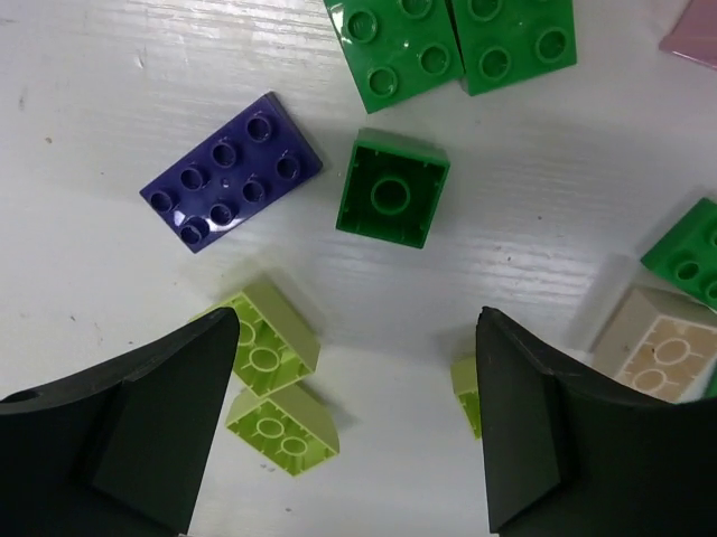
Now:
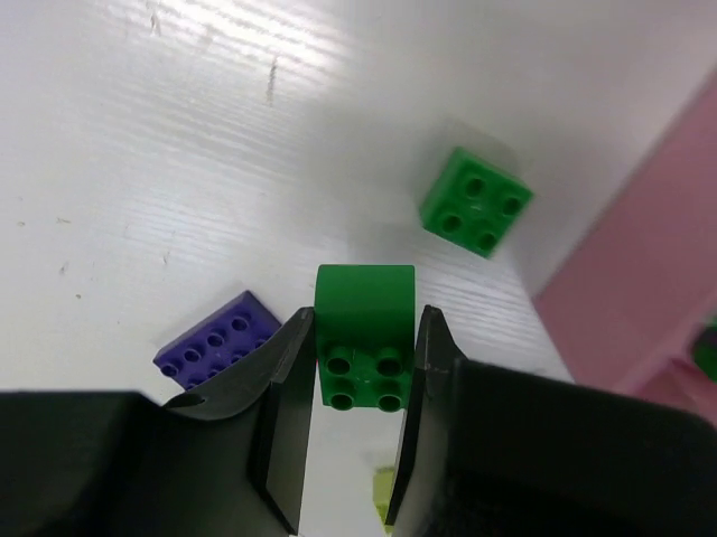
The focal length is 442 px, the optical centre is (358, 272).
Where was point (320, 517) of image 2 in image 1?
[389, 435]
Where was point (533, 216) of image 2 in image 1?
out of view
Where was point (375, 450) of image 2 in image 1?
[450, 328]
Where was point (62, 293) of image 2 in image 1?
[28, 139]
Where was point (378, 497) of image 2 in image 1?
[459, 387]
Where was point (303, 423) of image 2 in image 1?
on the gripper
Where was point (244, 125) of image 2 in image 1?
out of view
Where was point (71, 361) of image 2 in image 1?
[59, 241]
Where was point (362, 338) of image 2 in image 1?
moved
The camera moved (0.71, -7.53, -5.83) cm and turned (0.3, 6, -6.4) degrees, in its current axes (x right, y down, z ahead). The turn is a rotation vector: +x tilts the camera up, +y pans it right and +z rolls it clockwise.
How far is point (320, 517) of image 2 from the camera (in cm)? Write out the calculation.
In image 1: (389, 435)
Lens distortion: small
Corrected for the turn = (389, 435) rotated by (-0.3, -6, 6.4) degrees = (324, 438)
Parallax in y = 438 - 517 = -79 px
Pixels from centre = 438 - 272 = 166 px
Depth = (focal length × move down - pixels from centre × move ahead) / parallax = (442 × (-7.53) - 166 × (-5.83)) / (-79) = (-3328.26 - (-967.78)) / (-79) = -2360.48 / (-79) = 29.9 cm
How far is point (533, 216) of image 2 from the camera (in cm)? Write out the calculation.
In image 1: out of view, so can't triangulate
Depth ≈ 18.7 cm
